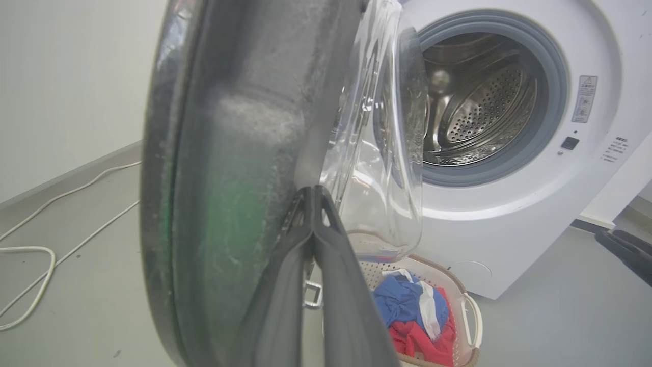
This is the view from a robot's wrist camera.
Which is the far one, point (556, 350) or point (60, 351)? -> Point (556, 350).
Which is the far one, point (94, 138) or point (436, 337)? -> Point (94, 138).
Q: distance between point (436, 337) and point (533, 93)? Round it. Spell it out. -> Fifty centimetres.
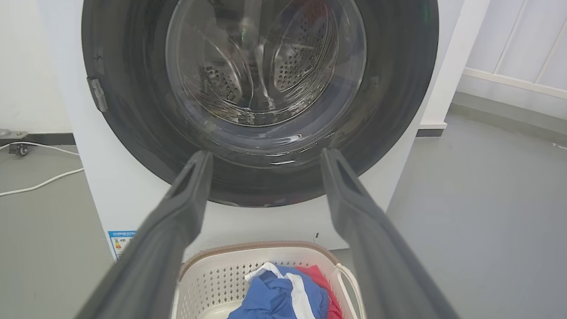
Which is the far one, point (25, 50) or point (204, 258)? -> Point (25, 50).
Which is the far one, point (14, 7) or point (370, 68)? -> Point (14, 7).
Q: distance between point (526, 149) and point (25, 50)? Round it. Spell it out. -> Two hundred nine centimetres.
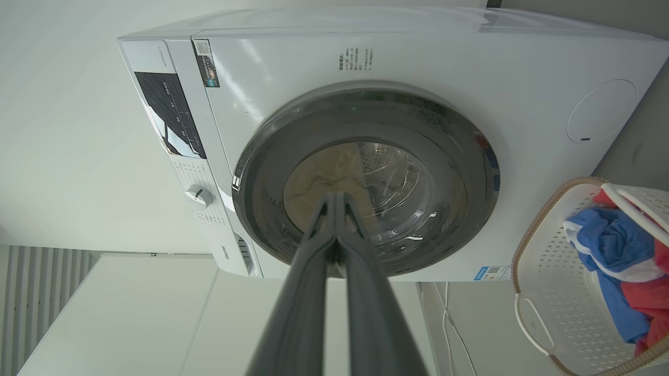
Which is the far one, point (403, 247) or point (563, 74)? -> Point (403, 247).
Which is the far one, point (265, 118) or point (285, 57)? -> Point (265, 118).
Q: distance between point (563, 74) and point (116, 122)? Round it. Spell it out. -> One hundred forty-five centimetres.
